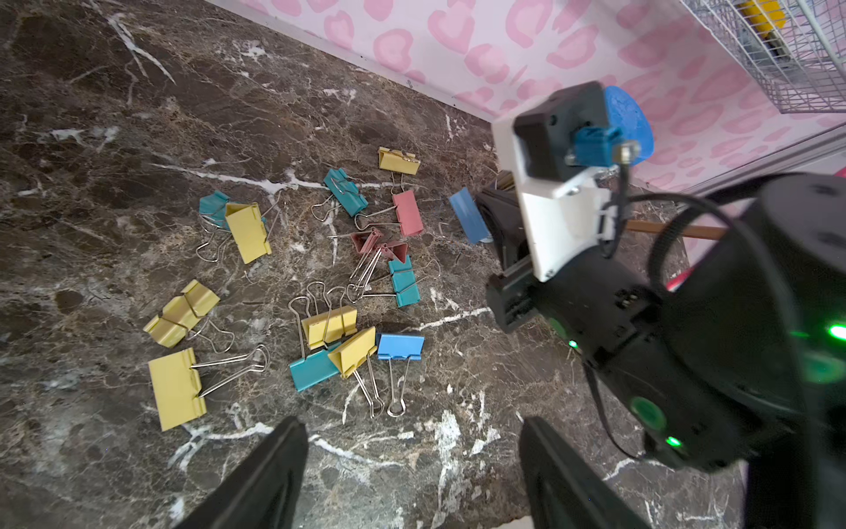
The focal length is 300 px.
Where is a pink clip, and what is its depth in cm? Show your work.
Location: (410, 219)
Edges: (402, 192), (413, 235)
Span in pixels = √((413 - 402)² + (235 - 192)²) = 44 px
Actual span ≈ 5.3 cm
Depth = focal length · actual span / span in pixels = 300 · 5.3 / 44 = 36.1 cm
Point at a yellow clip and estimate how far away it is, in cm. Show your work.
Location: (245, 223)
Edges: (238, 203), (258, 256)
Span in pixels = √((258 - 238)² + (256 - 203)²) = 57 px
Actual span ≈ 4.9 cm
Depth = focal length · actual span / span in pixels = 300 · 4.9 / 57 = 25.8 cm
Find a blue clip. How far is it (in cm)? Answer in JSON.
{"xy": [342, 186], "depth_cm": 33.5}
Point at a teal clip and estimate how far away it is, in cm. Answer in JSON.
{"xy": [313, 370], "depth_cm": 27.7}
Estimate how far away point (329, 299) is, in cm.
31.2
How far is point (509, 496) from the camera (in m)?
0.342
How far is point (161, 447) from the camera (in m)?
0.231
